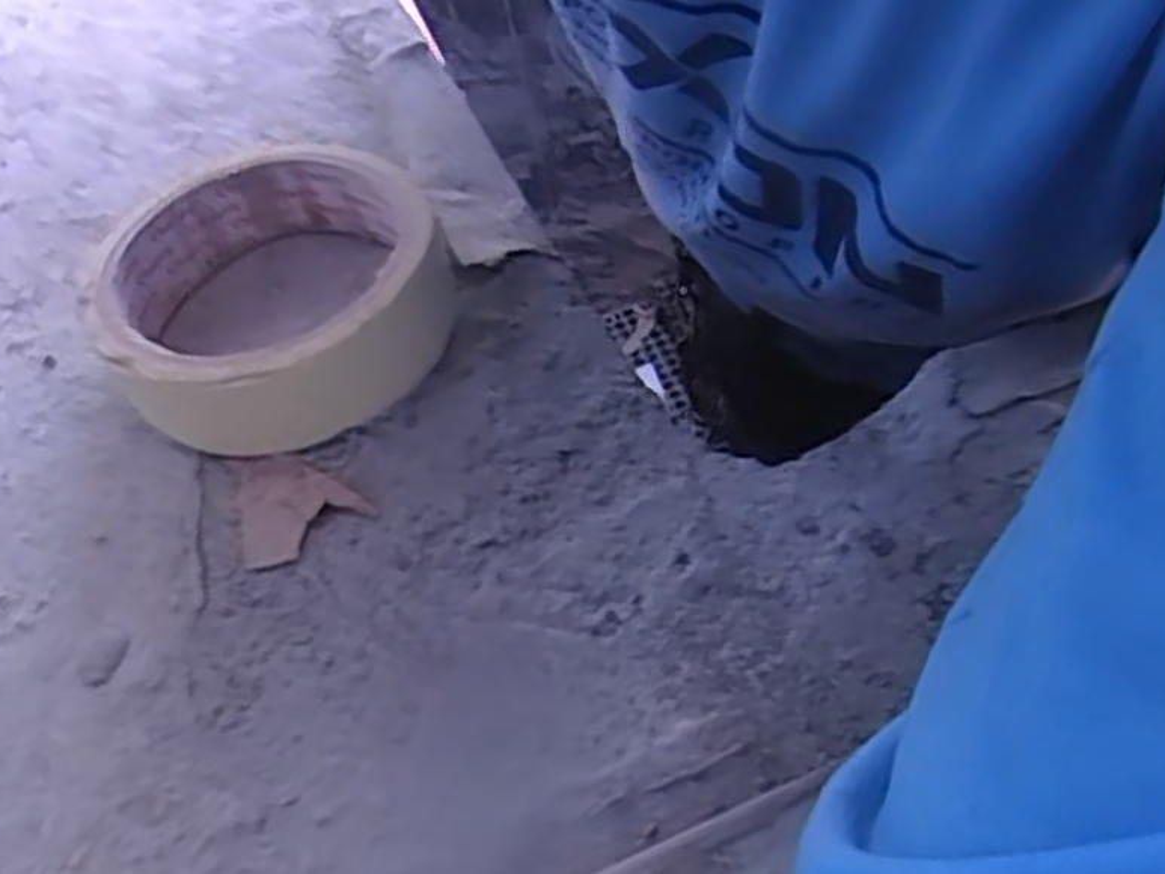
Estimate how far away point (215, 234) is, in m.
0.27
